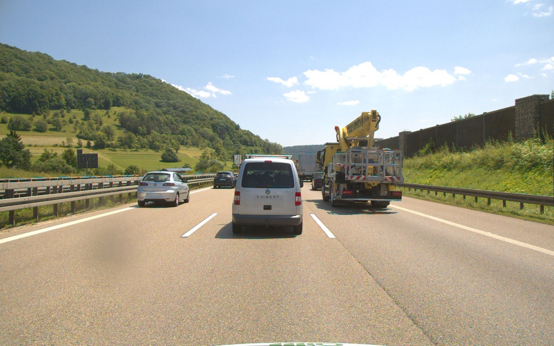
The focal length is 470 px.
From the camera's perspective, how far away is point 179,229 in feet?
39.9

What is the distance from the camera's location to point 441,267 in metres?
7.46

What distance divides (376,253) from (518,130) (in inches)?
1026

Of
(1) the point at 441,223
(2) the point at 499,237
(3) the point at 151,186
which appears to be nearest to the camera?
(2) the point at 499,237

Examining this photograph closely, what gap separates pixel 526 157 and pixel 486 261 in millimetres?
19667

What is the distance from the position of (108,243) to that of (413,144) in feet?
155

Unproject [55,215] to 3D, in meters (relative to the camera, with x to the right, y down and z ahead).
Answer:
(-7.61, 1.46, 15.69)

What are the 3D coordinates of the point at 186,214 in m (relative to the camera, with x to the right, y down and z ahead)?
(-3.30, 1.47, 16.12)

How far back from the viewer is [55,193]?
1575 cm

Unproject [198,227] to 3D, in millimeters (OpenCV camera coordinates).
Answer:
(-2223, 1465, 12392)

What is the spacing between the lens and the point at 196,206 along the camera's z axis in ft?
64.5

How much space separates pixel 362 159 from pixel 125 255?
1255cm

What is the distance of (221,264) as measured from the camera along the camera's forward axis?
24.9 feet

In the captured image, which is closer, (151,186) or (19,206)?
(19,206)

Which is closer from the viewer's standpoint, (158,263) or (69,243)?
(158,263)

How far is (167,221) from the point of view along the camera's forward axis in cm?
1396

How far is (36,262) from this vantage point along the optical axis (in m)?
7.71

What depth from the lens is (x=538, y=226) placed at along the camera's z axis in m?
13.2

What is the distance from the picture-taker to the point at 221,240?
33.3 feet

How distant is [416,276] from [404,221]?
764 cm

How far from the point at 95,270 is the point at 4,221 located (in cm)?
792

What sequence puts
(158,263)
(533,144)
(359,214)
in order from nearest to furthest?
(158,263), (359,214), (533,144)

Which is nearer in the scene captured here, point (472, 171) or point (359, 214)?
point (359, 214)
